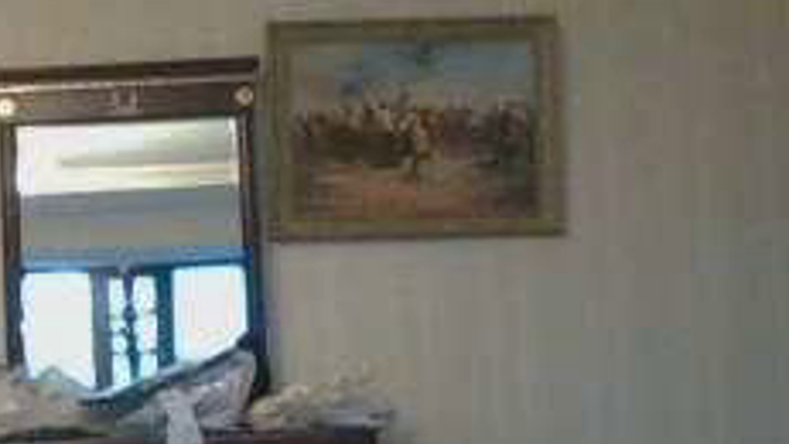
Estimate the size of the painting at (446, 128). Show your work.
True size ≈ 81.2 cm
Edges: (273, 131), (563, 126)
Size in pixels = √((563 − 273)² + (131 − 126)²) = 290 px
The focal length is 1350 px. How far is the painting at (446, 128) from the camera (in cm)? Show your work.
Distance = focal length × true size / size in pixels = 1350 × 81.2 / 290 = 378.0 cm
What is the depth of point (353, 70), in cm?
376.7
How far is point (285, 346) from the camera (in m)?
3.73
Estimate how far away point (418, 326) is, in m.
3.74
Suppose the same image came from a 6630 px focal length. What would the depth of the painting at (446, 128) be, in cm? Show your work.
Distance = focal length × true size / size in pixels = 6630 × 81.2 / 290 = 1856.4 cm
